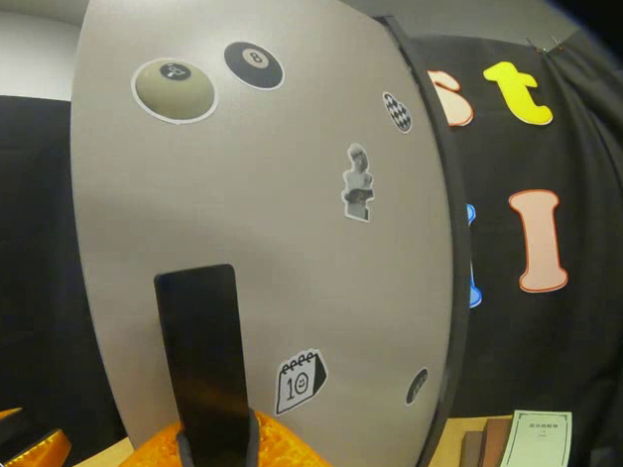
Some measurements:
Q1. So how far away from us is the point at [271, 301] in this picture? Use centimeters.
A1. It's roughly 15.1 cm from the lens.

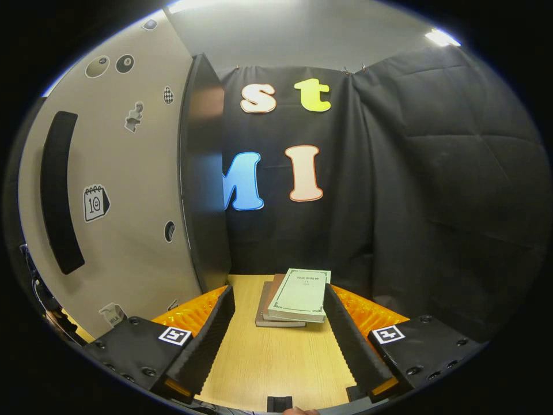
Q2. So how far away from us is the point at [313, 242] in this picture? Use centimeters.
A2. It's roughly 81.3 cm from the lens.

